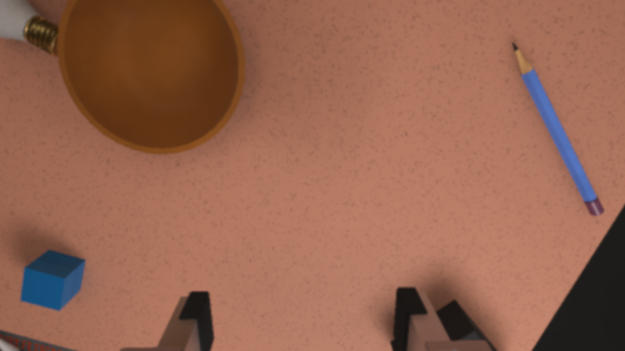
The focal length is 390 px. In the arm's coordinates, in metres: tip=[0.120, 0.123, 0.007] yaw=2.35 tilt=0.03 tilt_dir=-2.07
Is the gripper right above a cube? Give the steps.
Cube: at (52, 279)
Going straight down, the gripper lands at: (303, 235)
Offset right in the picture ≈ -0.139 m
Offset up in the picture ≈ -0.016 m
Picture right, in the arm's axes = (cos(yaw), sin(yaw)) = (cos(2.35), sin(2.35)) = (-0.703, 0.711)
Picture up, in the arm's axes = (-sin(yaw), cos(yaw)) = (-0.711, -0.703)
Move = offset right × picture right + offset up × picture up = -0.139 × (-0.703, 0.711) + (-0.016) × (-0.711, -0.703) = (0.109, -0.088) m
New position = tip + move = (0.120, 0.123) + (0.109, -0.088) = (0.229, 0.035) m
Length of the move = √(0.109² + (-0.088)²) = 0.140 m
Lined up (within 0.02 m)? 0.140 ≥ 0.02, so no
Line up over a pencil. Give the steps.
Pencil: at (558, 133)
Going straight down, the gripper lands at: (303, 235)
Offset right in the picture ≈ 0.136 m
Offset up in the picture ≈ 0.061 m
Picture right, in the arm's axes = (cos(yaw), sin(yaw)) = (cos(2.35), sin(2.35)) = (-0.703, 0.711)
Picture up, in the arm's axes = (-sin(yaw), cos(yaw)) = (-0.711, -0.703)
Move = offset right × picture right + offset up × picture up = 0.136 × (-0.703, 0.711) + 0.061 × (-0.711, -0.703) = (-0.139, 0.054) m
New position = tip + move = (0.120, 0.123) + (-0.139, 0.054) = (-0.019, 0.177) m
Length of the move = √((-0.139)² + 0.054²) = 0.149 m
Lined up to begin with (within 0.02 m)? 0.149 ≥ 0.02, so no
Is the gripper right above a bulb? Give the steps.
Bulb: at (11, 17)
Going straight down, the gripper lands at: (303, 235)
Offset right in the picture ≈ -0.132 m
Offset up in the picture ≈ 0.119 m
Picture right, in the arm's axes = (cos(yaw), sin(yaw)) = (cos(2.35), sin(2.35)) = (-0.703, 0.711)
Picture up, in the arm's axes = (-sin(yaw), cos(yaw)) = (-0.711, -0.703)
Move = offset right × picture right + offset up × picture up = -0.132 × (-0.703, 0.711) + 0.119 × (-0.711, -0.703) = (0.008, -0.178) m
New position = tip + move = (0.120, 0.123) + (0.008, -0.178) = (0.128, -0.055) m
Length of the move = √(0.008² + (-0.178)²) = 0.178 m
Lined up (within 0.02 m)? 0.178 ≥ 0.02, so no
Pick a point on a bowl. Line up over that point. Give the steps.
Bowl: at (150, 56)
Going straight down, the gripper lands at: (303, 235)
Offset right in the picture ≈ -0.077 m
Offset up in the picture ≈ 0.101 m
Picture right, in the arm's axes = (cos(yaw), sin(yaw)) = (cos(2.35), sin(2.35)) = (-0.703, 0.711)
Picture up, in the arm's axes = (-sin(yaw), cos(yaw)) = (-0.711, -0.703)
Move = offset right × picture right + offset up × picture up = -0.077 × (-0.703, 0.711) + 0.101 × (-0.711, -0.703) = (-0.018, -0.126) m
New position = tip + move = (0.120, 0.123) + (-0.018, -0.126) = (0.102, -0.003) m
Length of the move = √((-0.018)² + (-0.126)²) = 0.127 m
Lined up to begin with (within 0.02 m)? 0.127 ≥ 0.02, so no
